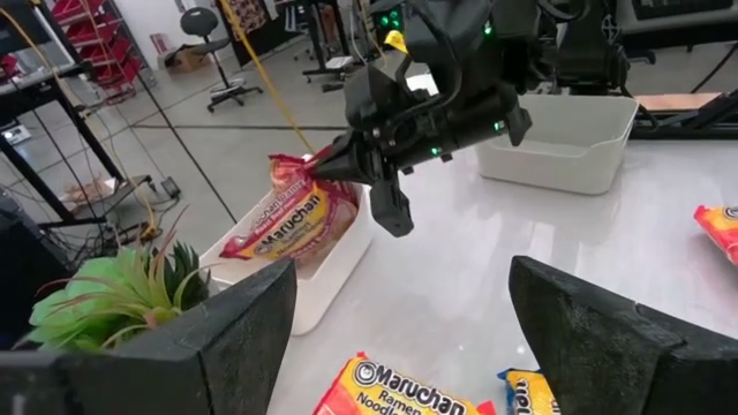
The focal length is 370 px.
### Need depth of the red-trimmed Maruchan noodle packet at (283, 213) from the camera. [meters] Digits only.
0.43

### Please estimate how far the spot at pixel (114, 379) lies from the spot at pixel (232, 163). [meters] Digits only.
3.18

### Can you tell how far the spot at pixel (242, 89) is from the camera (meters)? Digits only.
4.60

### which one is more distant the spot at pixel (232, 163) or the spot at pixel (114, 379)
spot at pixel (232, 163)

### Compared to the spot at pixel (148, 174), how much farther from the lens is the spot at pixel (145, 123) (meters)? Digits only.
1.30

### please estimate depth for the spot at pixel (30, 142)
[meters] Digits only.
4.17

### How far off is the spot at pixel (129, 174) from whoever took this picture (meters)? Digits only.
3.21

